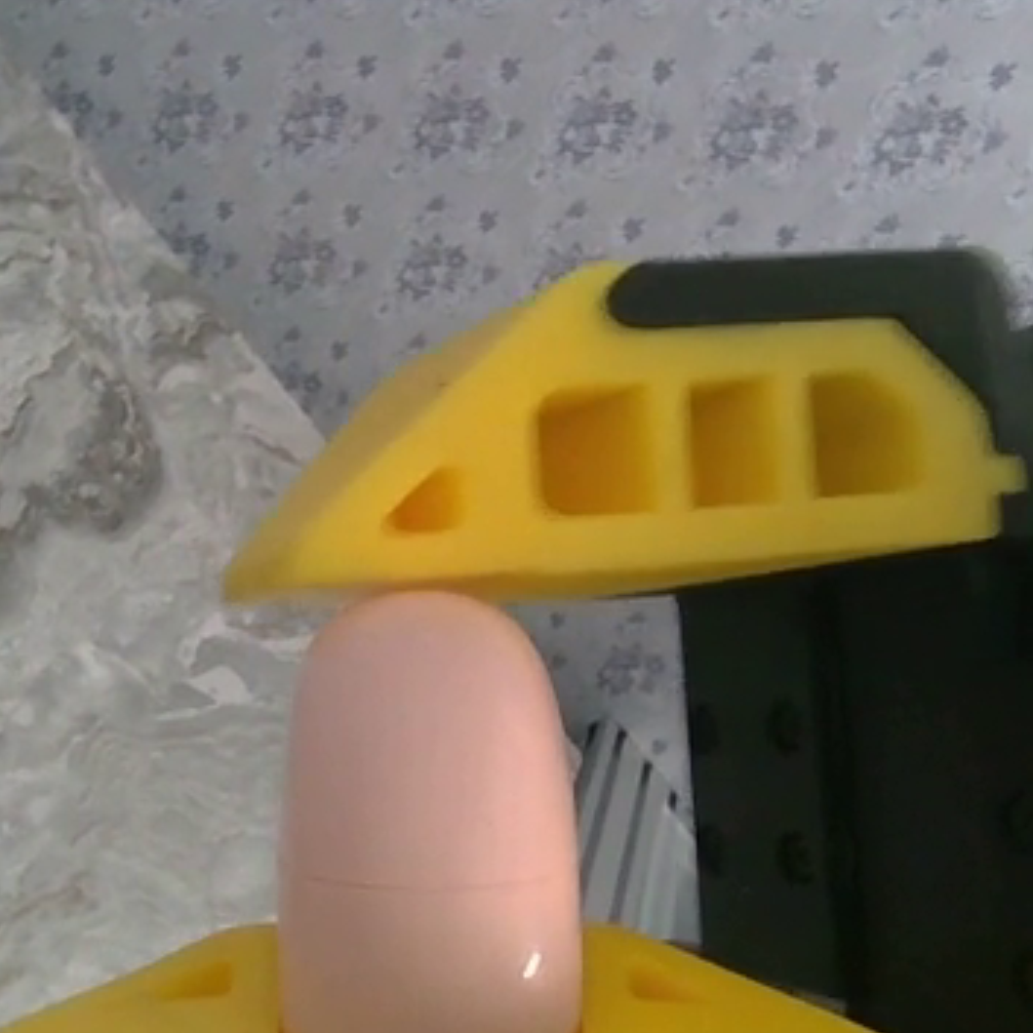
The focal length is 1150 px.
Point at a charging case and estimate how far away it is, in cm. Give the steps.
Pixel: (425, 861)
Edges: (279, 923), (580, 923)
Apparent size = 580 − 279 = 301 px
Actual size ≈ 1.9 cm
Distance from the camera = focal length × actual size / apparent size = 1150 × 1.9 / 301 = 7.3 cm
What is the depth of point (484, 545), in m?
0.091
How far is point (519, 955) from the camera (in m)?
0.069
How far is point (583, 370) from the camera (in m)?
0.094
